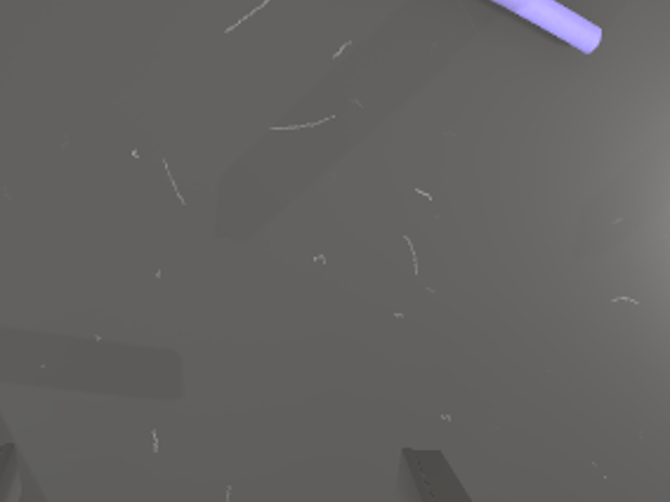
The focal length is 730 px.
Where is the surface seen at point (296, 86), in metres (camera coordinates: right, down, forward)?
(-0.007, -0.031, 0.136)

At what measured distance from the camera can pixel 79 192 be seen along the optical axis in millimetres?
136

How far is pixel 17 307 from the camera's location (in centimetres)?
14.1

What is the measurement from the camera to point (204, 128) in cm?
13.6

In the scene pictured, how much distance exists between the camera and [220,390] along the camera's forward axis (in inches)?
6.00

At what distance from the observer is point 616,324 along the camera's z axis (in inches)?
6.37

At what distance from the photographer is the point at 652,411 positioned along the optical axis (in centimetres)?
17.1

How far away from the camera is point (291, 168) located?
5.54 inches

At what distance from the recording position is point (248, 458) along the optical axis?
0.158 meters

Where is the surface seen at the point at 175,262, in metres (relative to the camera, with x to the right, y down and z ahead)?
(-0.032, 0.002, 0.143)

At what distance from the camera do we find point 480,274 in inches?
6.02

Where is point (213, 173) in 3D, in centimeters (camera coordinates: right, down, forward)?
(-2.3, -1.5, 13.9)
